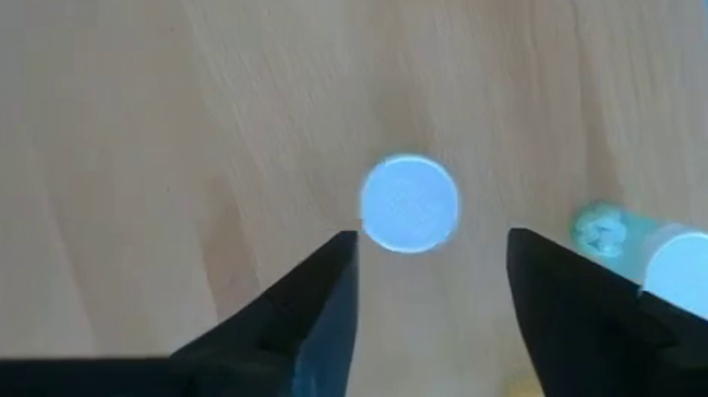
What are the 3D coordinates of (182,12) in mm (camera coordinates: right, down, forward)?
(-65, -71, 183)

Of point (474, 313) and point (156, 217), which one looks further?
point (156, 217)

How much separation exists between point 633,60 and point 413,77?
8.2 cm

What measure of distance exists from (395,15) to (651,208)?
12.2 cm

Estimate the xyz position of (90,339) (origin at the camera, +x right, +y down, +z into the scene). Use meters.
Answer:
(-0.190, 0.102, 0.364)

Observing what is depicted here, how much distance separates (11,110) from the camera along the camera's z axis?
341 mm

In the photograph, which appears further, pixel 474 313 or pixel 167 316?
pixel 167 316

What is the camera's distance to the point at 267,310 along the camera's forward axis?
0.071m

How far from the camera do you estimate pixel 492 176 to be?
0.181 m

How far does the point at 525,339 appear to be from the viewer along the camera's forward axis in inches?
3.77

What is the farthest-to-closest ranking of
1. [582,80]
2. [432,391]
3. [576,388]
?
[432,391] > [582,80] > [576,388]

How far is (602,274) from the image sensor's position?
79 millimetres

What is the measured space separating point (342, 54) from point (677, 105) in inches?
4.97

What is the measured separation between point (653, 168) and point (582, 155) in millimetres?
27

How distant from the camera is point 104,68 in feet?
1.091

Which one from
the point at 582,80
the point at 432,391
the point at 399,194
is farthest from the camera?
the point at 432,391

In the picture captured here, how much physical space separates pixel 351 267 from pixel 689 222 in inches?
6.09

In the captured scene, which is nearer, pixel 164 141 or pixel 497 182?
pixel 497 182

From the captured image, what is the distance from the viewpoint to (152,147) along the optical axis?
339 millimetres

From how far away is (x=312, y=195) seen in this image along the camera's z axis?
18.9cm

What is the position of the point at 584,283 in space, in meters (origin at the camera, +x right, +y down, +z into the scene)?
(0.037, 0.014, 0.076)

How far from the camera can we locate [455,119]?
179 mm

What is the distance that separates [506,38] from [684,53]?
6.6 cm
